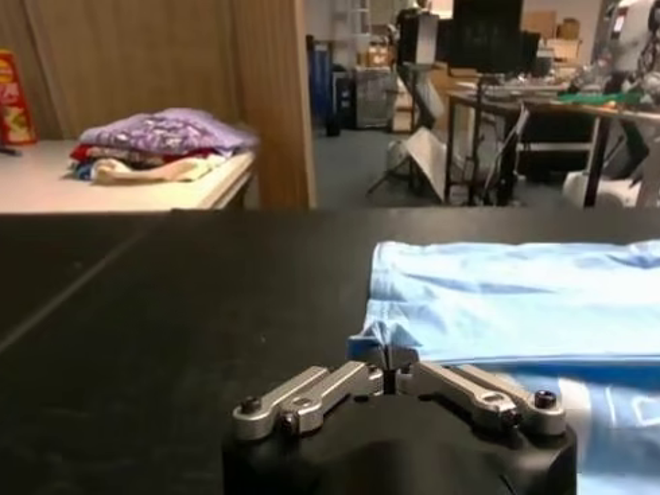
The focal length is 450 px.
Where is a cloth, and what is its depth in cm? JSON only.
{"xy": [175, 131], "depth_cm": 76.8}
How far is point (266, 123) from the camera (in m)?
1.147
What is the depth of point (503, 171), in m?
2.202
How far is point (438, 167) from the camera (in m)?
3.289
